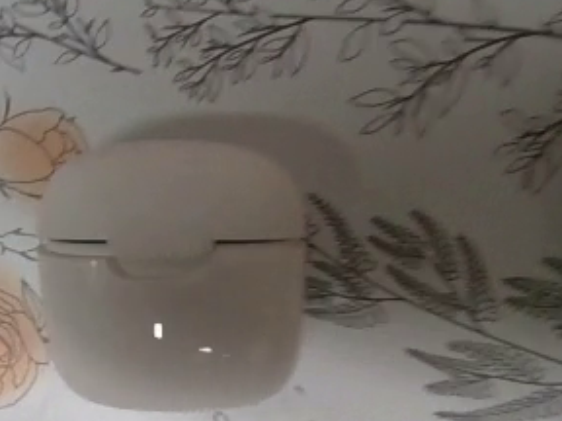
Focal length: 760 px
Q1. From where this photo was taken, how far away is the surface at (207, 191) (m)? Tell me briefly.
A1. I'd say 0.125 meters.

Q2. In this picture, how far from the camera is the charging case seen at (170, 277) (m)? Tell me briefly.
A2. Approximately 0.124 meters.

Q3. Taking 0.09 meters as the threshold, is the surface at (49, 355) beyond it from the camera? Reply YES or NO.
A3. YES

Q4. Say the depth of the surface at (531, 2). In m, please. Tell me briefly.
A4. The camera is 0.135 meters from the surface at (531, 2).

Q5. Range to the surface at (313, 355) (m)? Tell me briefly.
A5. Its depth is about 0.144 meters.

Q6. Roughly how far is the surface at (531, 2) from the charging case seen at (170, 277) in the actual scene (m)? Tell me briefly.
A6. That's roughly 0.077 meters.

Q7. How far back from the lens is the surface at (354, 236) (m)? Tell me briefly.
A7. Roughly 0.141 meters.

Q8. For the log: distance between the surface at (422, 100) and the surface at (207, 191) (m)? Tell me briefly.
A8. roughly 0.042 meters

